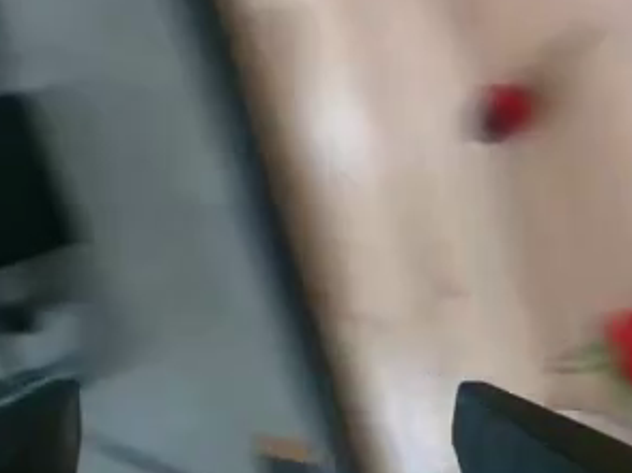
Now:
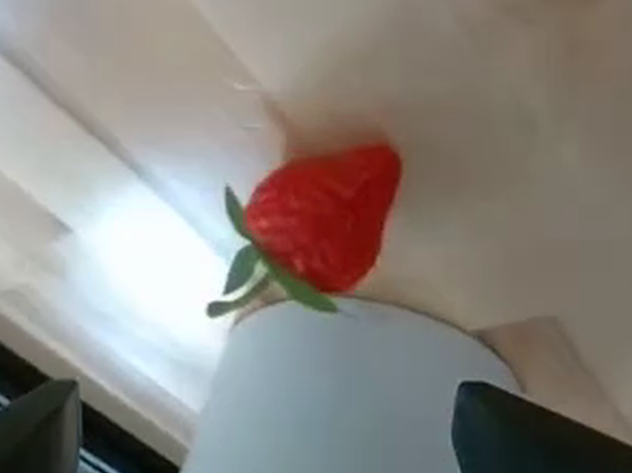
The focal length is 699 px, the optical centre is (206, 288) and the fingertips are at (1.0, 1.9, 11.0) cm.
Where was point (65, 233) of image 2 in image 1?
[462, 296]
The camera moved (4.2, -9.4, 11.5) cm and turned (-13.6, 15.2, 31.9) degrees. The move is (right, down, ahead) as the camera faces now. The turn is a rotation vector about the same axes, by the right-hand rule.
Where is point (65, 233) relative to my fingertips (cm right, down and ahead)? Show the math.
Same point in image 1: (462, 296)
Lens distortion: small
With the camera's turn undone = (462, 296) rotated by (13.6, -15.2, -31.9) degrees = (202, 52)
Shift in y = 52 − 233 = -181 px
Pixels from centre = 52 − 288 = -236 px
Depth = (focal length × move down − pixels from centre × move ahead) / shift = (699 × (-9.4) − (-236) × 11.5) / (-181) = (-6570.6 − (-2714)) / (-181) = -3856.6 / (-181) = 21.3 cm
Right of the camera = (x − centre x) × depth / focal length = (65 − 206) × 21.3 / 699 = -4.3 cm
Down from the camera = (y − centre y) × depth / focal length = (233 − 288) × 21.3 / 699 = -1.7 cm
From the fingertips = (right, down, depth) − fingertips = (-4.3, -1.7, 21.3) − (1.0, 1.9, 11.0) = (-5.3, -3.6, 10.3) cm
Would closing now pinch that exact spot? no
